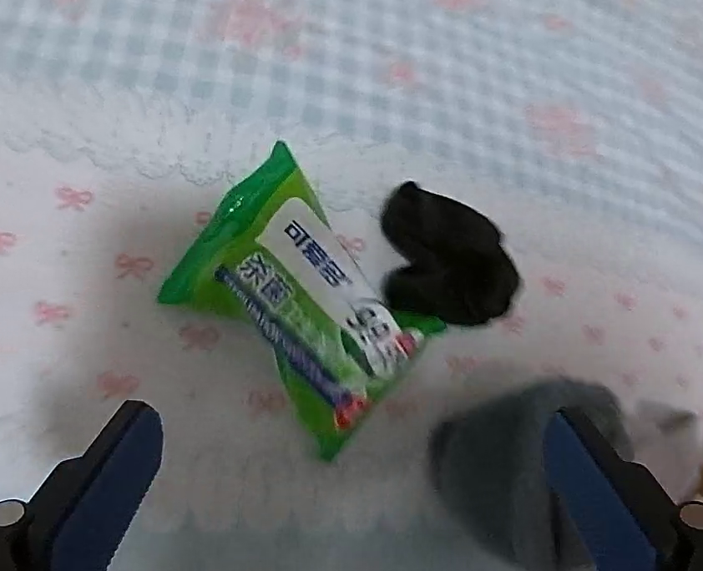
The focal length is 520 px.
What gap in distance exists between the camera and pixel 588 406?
7.34 inches

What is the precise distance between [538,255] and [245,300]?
17.5cm

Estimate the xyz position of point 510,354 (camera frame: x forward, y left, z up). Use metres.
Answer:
(0.255, -0.082, -0.036)

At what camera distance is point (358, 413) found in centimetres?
19.3

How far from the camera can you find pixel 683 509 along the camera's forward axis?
0.225 ft

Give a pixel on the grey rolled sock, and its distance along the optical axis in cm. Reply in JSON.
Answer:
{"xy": [498, 477], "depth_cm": 18.7}

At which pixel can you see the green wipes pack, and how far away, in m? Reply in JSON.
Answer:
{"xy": [304, 301], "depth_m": 0.182}

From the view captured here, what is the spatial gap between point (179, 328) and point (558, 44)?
325mm

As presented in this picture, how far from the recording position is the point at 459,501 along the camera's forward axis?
0.21m

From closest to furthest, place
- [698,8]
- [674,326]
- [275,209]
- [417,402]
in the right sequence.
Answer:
[275,209] < [417,402] < [674,326] < [698,8]

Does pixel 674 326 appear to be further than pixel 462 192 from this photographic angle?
Yes

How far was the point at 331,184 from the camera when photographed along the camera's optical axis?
23.6 cm

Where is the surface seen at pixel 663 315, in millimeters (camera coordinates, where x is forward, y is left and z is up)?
(309, -216, -22)

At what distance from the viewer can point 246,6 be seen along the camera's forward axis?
23.9 centimetres

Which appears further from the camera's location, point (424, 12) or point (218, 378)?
point (424, 12)

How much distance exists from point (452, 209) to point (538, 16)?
21.5 centimetres

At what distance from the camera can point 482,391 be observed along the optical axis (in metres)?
0.24

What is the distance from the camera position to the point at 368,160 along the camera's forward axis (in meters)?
0.25

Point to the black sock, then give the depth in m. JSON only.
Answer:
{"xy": [451, 265], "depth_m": 0.231}

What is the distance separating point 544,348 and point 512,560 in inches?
4.79
